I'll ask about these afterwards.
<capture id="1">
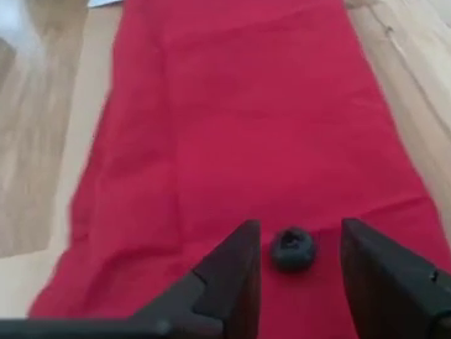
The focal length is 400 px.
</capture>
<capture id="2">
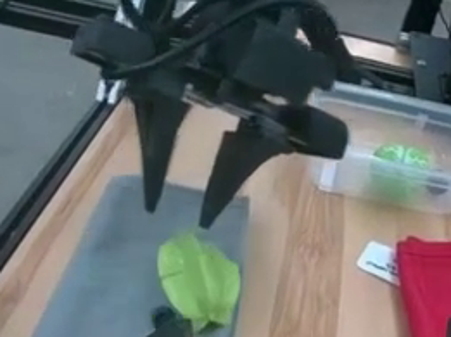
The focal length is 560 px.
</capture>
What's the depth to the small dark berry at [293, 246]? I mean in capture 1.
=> 12.9 cm
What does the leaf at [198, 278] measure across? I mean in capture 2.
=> 6.7 cm
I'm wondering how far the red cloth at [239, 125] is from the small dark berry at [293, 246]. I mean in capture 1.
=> 6.1 cm
